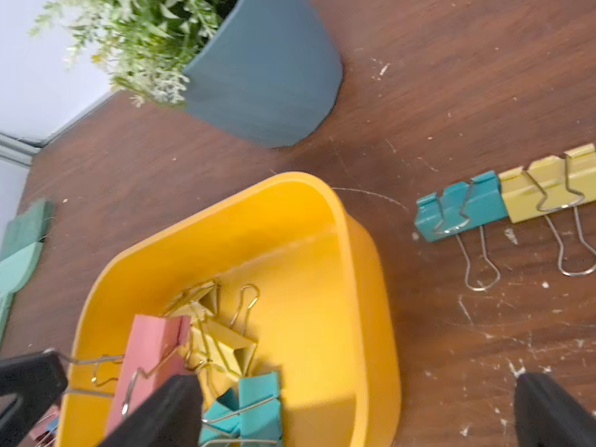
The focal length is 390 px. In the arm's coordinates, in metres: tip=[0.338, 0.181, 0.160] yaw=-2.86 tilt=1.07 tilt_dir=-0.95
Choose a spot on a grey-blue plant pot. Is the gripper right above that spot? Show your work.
Grey-blue plant pot: pixel (266, 70)
Going straight down, the gripper lands at: (488, 407)
Offset right in the picture ≈ -0.090 m
Offset up in the picture ≈ 0.181 m
Picture right, in the arm's axes = (cos(yaw), sin(yaw)) = (cos(-2.86), sin(-2.86)) = (-0.961, -0.278)
Picture up, in the arm's axes = (-sin(yaw), cos(yaw)) = (0.278, -0.961)
Move = offset right · picture right + offset up · picture up = -0.090 · (-0.961, -0.278) + 0.181 · (0.278, -0.961) = (0.137, -0.149) m
Target = tip + move = (0.338, 0.181) + (0.137, -0.149) = (0.475, 0.032) m
Length of the move = √(0.137² + (-0.149)²) = 0.202 m
Lined up (within 0.02 m)? 0.202 ≥ 0.02, so no
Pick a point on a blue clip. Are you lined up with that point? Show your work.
Blue clip: pixel (469, 204)
Going straight down, the gripper lands at: (488, 407)
Offset right in the picture ≈ 0.011 m (measured parallel to the ground, though from here the point appears left of the landing spot)
Offset up in the picture ≈ 0.096 m
Picture right, in the arm's axes = (cos(yaw), sin(yaw)) = (cos(-2.86), sin(-2.86)) = (-0.961, -0.278)
Picture up, in the arm's axes = (-sin(yaw), cos(yaw)) = (0.278, -0.961)
Move = offset right · picture right + offset up · picture up = 0.011 · (-0.961, -0.278) + 0.096 · (0.278, -0.961) = (0.016, -0.095) m
Target = tip + move = (0.338, 0.181) + (0.016, -0.095) = (0.354, 0.086) m
Length of the move = √(0.016² + (-0.095)²) = 0.096 m
Lined up (within 0.02 m)? 0.096 ≥ 0.02, so no
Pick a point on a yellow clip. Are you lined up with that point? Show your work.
Yellow clip: pixel (550, 187)
Going straight down, the gripper lands at: (488, 407)
Offset right in the picture ≈ 0.054 m
Offset up in the picture ≈ 0.096 m
Picture right, in the arm's axes = (cos(yaw), sin(yaw)) = (cos(-2.86), sin(-2.86)) = (-0.961, -0.278)
Picture up, in the arm's axes = (-sin(yaw), cos(yaw)) = (0.278, -0.961)
Move = offset right · picture right + offset up · picture up = 0.054 · (-0.961, -0.278) + 0.096 · (0.278, -0.961) = (-0.025, -0.107) m
Target = tip + move = (0.338, 0.181) + (-0.025, -0.107) = (0.313, 0.074) m
Length of the move = √((-0.025)² + (-0.107)²) = 0.110 m
Lined up (within 0.02 m)? 0.110 ≥ 0.02, so no
